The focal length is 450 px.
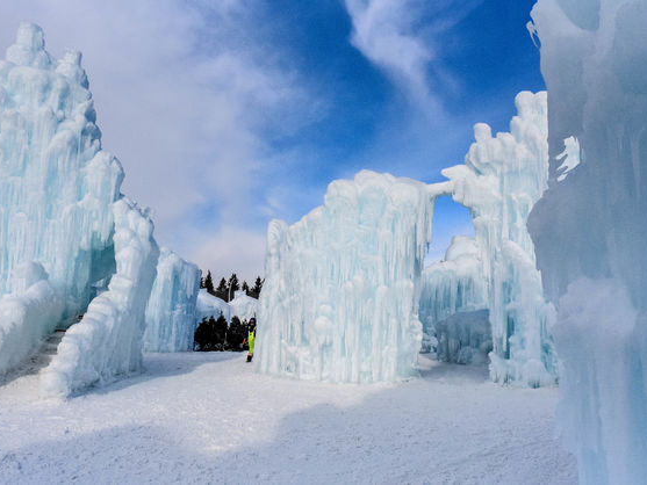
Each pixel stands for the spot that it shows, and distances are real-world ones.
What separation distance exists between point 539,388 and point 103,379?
33.4 feet

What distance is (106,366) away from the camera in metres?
10.2

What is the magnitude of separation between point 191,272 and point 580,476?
931 inches

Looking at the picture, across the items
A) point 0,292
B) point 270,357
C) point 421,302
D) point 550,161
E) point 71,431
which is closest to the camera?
point 550,161

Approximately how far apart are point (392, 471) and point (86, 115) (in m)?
12.6

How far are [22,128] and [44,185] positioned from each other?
1530 mm

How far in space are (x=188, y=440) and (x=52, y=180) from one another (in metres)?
8.88

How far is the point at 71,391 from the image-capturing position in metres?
8.56

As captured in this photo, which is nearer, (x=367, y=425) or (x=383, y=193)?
(x=367, y=425)

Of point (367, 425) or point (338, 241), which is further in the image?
point (338, 241)

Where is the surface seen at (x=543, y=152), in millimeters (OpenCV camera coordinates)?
(5981, -2450, 12077)

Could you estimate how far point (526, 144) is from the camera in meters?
12.4

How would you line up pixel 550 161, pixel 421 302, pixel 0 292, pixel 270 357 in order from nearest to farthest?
pixel 550 161
pixel 0 292
pixel 270 357
pixel 421 302

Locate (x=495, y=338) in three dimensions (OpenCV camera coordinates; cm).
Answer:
(470, 261, 1213)

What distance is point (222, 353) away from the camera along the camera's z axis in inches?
873

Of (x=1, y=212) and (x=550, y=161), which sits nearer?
(x=550, y=161)

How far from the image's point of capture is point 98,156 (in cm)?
1256

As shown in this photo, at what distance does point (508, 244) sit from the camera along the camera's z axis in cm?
1211

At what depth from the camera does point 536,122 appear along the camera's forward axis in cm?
1246

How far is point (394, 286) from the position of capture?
39.3ft

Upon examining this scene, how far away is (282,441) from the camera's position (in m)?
6.31

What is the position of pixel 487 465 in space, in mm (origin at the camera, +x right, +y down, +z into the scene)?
(1826, 2490, 4950)

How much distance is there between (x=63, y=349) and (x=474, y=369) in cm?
1195
